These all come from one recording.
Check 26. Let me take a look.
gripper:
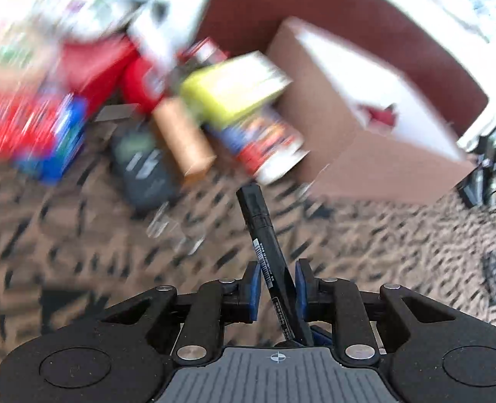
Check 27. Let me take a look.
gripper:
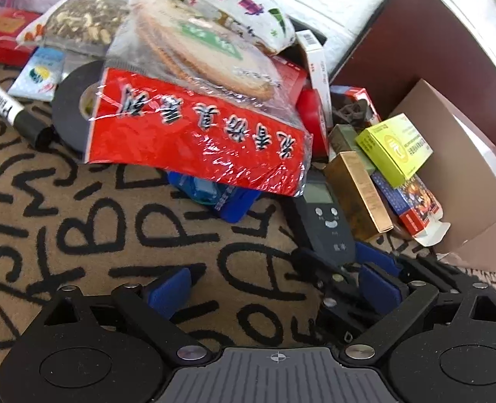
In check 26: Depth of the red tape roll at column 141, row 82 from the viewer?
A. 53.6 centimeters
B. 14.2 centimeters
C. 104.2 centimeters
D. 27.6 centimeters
D
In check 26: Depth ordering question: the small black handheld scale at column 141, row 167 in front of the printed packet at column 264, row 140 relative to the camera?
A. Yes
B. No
A
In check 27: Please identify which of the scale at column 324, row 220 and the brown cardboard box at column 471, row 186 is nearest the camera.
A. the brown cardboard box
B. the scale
B
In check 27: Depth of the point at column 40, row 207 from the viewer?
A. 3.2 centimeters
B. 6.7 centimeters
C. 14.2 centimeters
C
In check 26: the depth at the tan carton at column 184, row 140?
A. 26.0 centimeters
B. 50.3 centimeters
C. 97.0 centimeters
A
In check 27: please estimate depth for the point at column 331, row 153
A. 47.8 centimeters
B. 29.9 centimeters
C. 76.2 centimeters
B
